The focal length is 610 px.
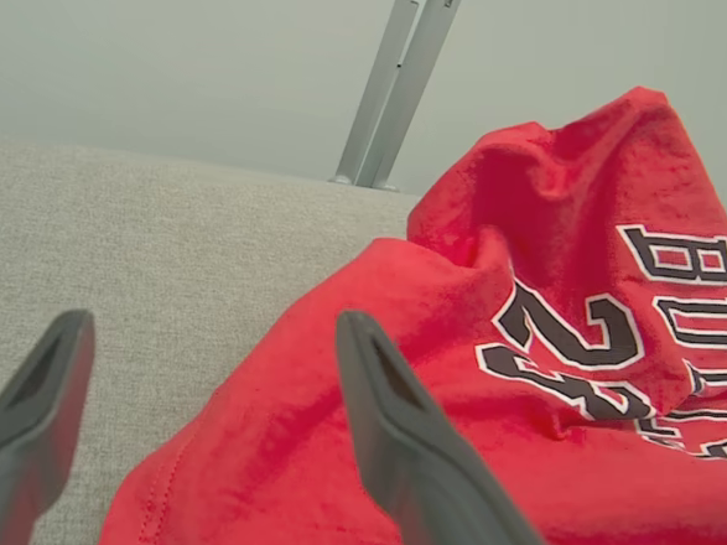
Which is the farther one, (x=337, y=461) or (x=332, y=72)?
(x=332, y=72)

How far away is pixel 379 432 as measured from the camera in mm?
85

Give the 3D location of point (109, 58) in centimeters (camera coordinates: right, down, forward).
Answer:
(-28.5, -24.9, 65.2)

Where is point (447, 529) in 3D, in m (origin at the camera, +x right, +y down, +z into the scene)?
(0.009, 0.029, 0.073)

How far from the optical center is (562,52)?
2.698 ft

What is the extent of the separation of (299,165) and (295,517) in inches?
25.18

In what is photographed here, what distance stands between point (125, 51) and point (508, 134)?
0.49m

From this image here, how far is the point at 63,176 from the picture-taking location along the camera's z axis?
0.35m

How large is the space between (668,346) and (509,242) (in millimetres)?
86

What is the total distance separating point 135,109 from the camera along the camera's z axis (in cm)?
69.3

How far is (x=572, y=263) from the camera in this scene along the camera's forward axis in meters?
0.35

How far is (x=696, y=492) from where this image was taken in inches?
10.32

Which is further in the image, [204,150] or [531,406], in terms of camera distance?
[204,150]

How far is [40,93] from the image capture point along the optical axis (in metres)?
0.65

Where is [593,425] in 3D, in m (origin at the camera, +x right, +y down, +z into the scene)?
(0.100, 0.069, 0.302)

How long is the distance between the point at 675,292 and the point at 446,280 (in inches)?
4.76

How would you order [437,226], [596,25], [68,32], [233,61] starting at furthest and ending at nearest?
[596,25] > [233,61] > [68,32] > [437,226]

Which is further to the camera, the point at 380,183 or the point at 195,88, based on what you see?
the point at 380,183

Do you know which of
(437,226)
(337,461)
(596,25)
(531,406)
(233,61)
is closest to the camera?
(337,461)

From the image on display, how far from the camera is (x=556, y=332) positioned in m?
0.34

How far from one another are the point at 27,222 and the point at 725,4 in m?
0.85

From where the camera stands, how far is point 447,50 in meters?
0.79

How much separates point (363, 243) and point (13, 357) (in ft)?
0.76
